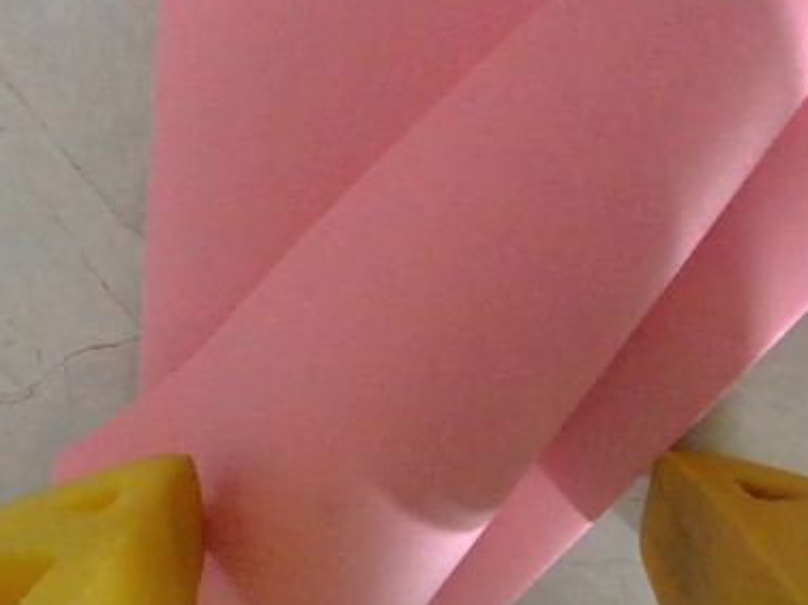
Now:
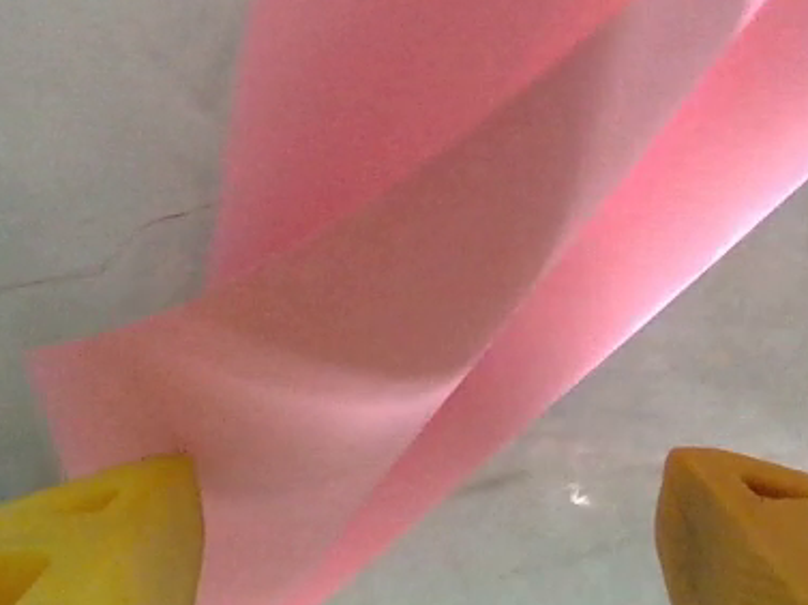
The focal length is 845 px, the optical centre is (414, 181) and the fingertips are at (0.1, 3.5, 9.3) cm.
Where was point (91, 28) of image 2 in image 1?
[5, 132]
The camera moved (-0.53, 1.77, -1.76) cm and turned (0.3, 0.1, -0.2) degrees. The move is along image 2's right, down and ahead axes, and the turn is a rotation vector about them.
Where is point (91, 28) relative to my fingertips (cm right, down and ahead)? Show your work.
In image 1: (5, 132)
Lens distortion: small
Corrected for the turn = (5, 132) rotated by (-0.3, -0.1, 0.2) degrees = (3, 135)
Disparity in y = 135 − 28 = 107 px
Pixels from centre = 135 − 181 = -46 px
Depth = (focal length × move down − pixels from centre × move ahead) ÷ disparity = (845 × 1.77 − (-46) × (-1.76)) ÷ 107 = (1495.65 − 80.96) ÷ 107 = 1414.69 ÷ 107 = 13.2 cm
Right of the camera = (x − centre x) × depth ÷ focal length = (91 − 414) × 13.2 ÷ 845 = -5.0 cm
Down from the camera = (y − centre y) × depth ÷ focal length = (28 − 181) × 13.2 ÷ 845 = -2.4 cm
Offset = (right, down, depth) − fingertips = (-5.0, -2.4, 13.2) − (0.1, 3.5, 9.3) = (-5.1, -5.9, 3.9) cm
Between the fingers? no
